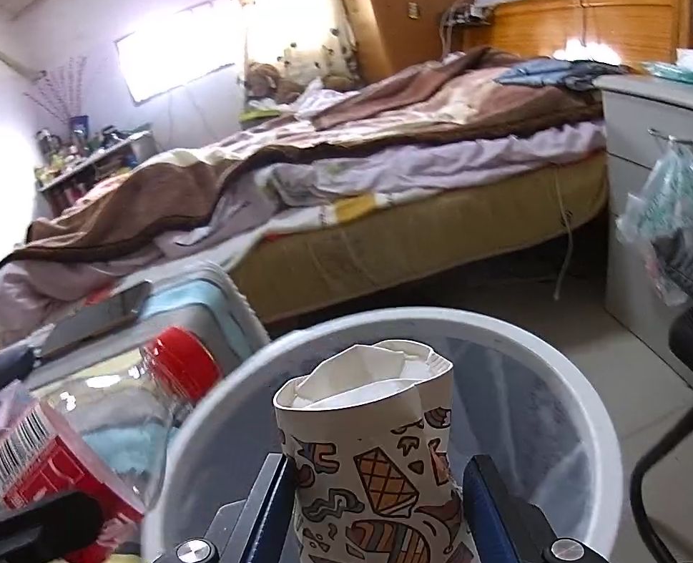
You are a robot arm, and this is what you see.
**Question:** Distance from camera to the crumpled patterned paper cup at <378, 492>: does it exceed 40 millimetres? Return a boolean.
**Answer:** true

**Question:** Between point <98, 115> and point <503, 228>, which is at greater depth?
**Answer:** point <98, 115>

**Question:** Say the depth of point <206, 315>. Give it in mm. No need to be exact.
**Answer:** 402

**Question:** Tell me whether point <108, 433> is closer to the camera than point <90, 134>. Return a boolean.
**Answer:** true

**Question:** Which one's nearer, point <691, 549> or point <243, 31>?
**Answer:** point <691, 549>

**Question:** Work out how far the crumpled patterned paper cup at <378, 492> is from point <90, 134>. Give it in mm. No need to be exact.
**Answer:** 3290

